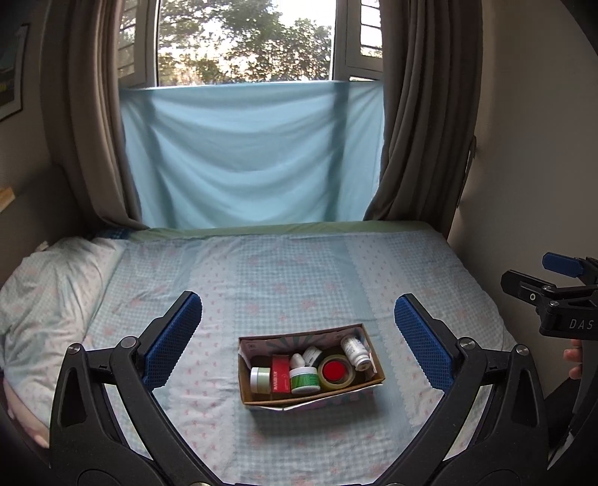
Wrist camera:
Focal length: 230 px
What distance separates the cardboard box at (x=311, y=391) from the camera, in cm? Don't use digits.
Forty-four centimetres.
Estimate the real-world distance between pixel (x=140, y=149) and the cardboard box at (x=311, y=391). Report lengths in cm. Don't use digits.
One hundred twenty-five centimetres.
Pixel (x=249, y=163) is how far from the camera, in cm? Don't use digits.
One hundred six centimetres.
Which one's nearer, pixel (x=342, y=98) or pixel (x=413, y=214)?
Pixel (x=342, y=98).
